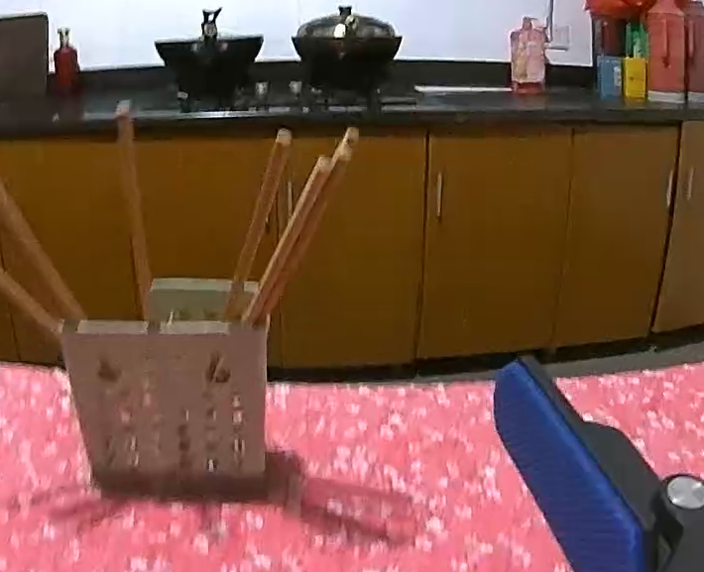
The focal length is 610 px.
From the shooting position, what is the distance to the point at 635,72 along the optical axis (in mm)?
1839

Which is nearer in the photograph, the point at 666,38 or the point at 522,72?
the point at 666,38

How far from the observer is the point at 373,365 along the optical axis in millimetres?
1743

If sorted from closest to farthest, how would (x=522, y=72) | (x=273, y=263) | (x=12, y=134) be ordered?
(x=273, y=263), (x=12, y=134), (x=522, y=72)

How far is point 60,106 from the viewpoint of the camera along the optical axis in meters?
1.546

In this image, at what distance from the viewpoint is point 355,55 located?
5.249ft

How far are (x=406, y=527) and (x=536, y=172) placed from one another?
133.7cm

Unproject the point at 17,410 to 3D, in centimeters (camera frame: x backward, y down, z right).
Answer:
(-47.5, 12.0, -28.9)

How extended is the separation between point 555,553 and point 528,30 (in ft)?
6.173

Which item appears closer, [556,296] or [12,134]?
[12,134]

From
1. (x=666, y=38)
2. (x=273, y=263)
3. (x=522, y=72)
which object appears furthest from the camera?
(x=522, y=72)

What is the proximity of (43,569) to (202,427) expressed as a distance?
5.73 inches

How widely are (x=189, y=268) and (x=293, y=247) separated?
1.273 meters

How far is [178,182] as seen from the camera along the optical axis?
1450mm

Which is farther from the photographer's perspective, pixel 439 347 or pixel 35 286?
pixel 439 347

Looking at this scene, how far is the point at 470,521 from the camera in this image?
1.330 feet

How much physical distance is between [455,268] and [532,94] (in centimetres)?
62.2

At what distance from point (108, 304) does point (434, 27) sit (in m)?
1.381

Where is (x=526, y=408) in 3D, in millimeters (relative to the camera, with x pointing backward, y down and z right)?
(-110, 23, 33)

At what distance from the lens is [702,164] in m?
1.634

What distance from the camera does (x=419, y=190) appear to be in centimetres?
154.6

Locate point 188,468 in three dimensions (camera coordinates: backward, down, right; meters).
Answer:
(-0.404, 0.131, -0.109)

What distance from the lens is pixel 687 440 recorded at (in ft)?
1.566
